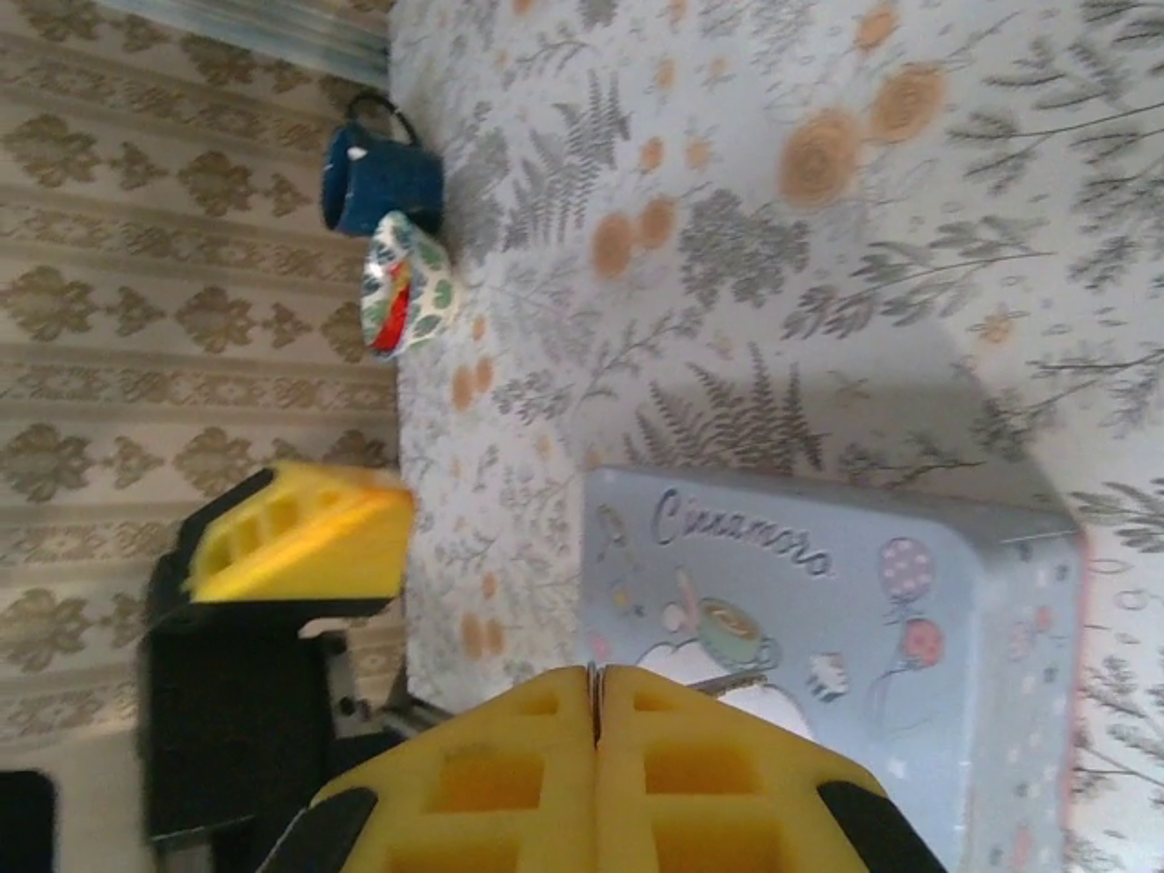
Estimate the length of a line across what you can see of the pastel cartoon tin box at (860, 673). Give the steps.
Actual size ≈ 18.0 cm
Edges: (581, 640), (1070, 698)
Apparent size = sqrt((1070 - 581)^2 + (698 - 640)^2) = 492 px
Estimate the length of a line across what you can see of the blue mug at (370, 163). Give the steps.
Actual size ≈ 10.3 cm
Edges: (326, 163), (441, 163)
Apparent size = 441 - 326 = 115 px
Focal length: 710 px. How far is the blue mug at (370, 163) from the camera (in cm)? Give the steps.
Distance = focal length * actual size / apparent size = 710 * 10.3 / 115 = 63.6 cm
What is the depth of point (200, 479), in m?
0.67
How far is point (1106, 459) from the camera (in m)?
0.22
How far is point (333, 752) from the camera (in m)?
0.20
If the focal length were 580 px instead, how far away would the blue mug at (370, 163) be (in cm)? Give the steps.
Distance = focal length * actual size / apparent size = 580 * 10.3 / 115 = 51.9 cm
